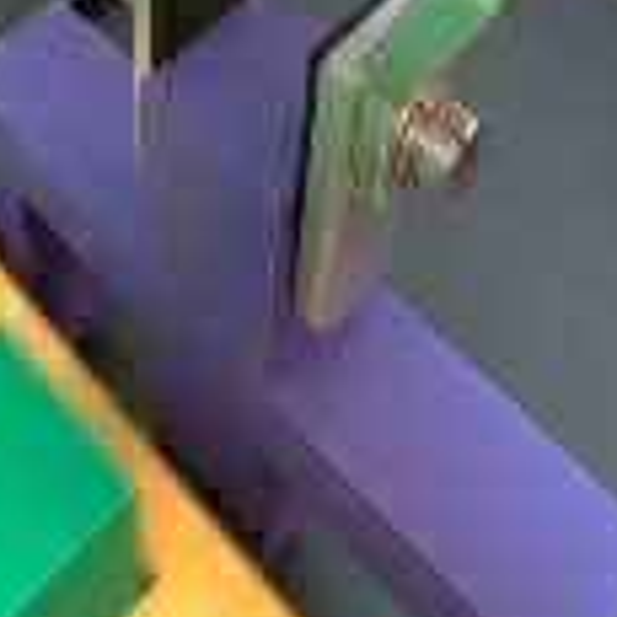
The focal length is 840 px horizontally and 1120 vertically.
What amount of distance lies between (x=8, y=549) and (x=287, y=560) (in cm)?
10.5

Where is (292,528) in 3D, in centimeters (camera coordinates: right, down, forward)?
(-0.4, 4.2, 21.4)

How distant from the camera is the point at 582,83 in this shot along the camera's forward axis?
1.081ft

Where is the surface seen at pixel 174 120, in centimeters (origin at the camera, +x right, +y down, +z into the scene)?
(-2.3, -2.4, 14.2)

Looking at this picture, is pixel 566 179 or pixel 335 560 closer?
pixel 335 560

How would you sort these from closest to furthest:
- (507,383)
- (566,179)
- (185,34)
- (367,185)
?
(367,185)
(185,34)
(507,383)
(566,179)

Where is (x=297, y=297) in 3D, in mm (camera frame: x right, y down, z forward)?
(-2, -1, 142)

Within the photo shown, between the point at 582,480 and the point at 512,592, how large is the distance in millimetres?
23

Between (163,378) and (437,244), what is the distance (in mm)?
120

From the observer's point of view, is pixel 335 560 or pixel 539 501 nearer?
pixel 539 501

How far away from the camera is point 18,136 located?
7.33 inches

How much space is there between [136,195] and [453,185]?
8.0 cm

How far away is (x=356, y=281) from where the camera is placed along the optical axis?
147mm

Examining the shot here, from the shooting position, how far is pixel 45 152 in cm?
18.4

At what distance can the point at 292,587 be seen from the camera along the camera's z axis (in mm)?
212

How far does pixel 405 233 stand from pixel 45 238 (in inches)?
4.62

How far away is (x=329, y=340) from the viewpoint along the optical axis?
16.8cm

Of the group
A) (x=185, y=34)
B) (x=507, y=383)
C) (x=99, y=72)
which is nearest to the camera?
(x=185, y=34)

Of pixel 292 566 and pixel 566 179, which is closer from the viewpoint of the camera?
pixel 292 566

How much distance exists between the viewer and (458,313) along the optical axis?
0.870ft

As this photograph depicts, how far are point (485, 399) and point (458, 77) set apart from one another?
17.9 centimetres

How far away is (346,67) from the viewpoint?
0.119 meters

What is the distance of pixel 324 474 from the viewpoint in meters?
0.158
